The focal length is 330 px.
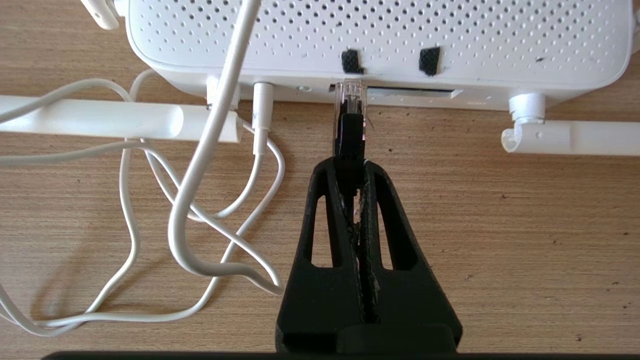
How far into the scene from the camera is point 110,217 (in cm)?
16.6

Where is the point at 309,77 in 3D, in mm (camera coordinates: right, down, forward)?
(-6, -46, 137)

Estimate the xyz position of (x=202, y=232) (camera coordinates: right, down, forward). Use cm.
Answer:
(-6.2, 2.4, 16.8)

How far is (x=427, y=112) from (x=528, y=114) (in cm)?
4.7

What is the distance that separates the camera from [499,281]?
0.174 metres

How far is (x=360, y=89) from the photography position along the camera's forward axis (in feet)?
0.430

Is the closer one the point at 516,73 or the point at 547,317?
the point at 516,73

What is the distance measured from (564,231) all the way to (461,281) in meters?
0.064

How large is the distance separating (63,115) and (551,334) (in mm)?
263

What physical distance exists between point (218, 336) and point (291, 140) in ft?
0.354

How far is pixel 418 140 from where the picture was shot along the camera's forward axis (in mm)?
175

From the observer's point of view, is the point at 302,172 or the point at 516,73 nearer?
the point at 516,73

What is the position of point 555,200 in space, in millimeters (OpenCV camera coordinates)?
(127, 8, 177)

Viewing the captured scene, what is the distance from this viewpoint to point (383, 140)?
17.4cm

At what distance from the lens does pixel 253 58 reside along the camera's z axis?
0.436ft

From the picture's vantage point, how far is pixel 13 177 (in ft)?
0.541

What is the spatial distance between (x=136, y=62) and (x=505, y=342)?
0.246 meters

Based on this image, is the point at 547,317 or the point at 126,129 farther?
the point at 547,317

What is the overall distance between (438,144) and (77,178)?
0.191m

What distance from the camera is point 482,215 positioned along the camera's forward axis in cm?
17.5

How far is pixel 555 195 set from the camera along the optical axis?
6.98 inches
